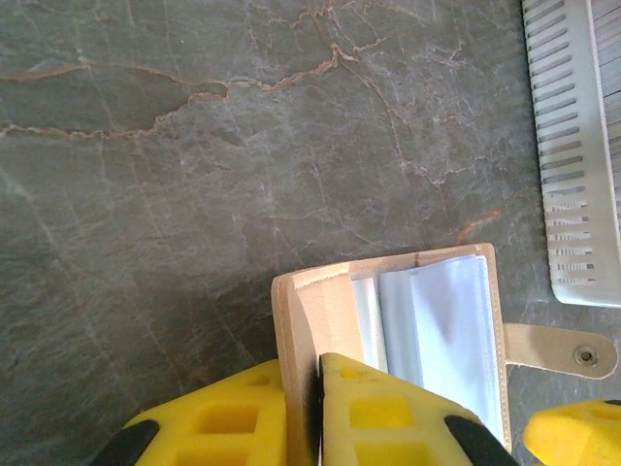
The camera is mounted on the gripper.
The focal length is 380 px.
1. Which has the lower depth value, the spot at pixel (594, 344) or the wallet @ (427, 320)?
The wallet @ (427, 320).
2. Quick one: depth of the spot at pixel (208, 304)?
101 millimeters.
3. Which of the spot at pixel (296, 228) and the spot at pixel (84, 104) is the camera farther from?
The spot at pixel (296, 228).
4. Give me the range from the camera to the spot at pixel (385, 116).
159 millimeters.
